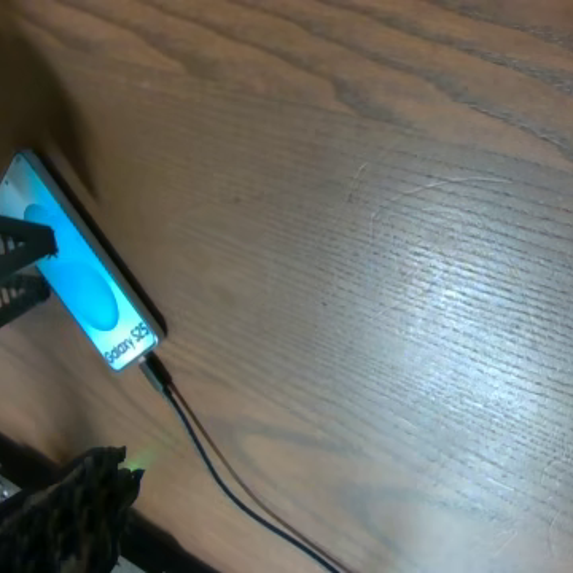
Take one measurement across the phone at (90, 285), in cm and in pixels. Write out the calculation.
Physical size ≈ 14.2 cm
Opposite edges: (7, 171), (141, 355)
Size in pixels = √((141 − 7)² + (355 − 171)²) = 228 px
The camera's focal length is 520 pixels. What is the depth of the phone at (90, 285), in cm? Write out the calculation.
Depth = focal length × physical size / size in pixels = 520 × 14.2 / 228 = 32.4 cm
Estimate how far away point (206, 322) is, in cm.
30.5
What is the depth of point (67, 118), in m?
0.291
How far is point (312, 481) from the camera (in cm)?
31.9
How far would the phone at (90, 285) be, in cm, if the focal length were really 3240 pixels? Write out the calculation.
Depth = focal length × physical size / size in pixels = 3240 × 14.2 / 228 = 201.8 cm
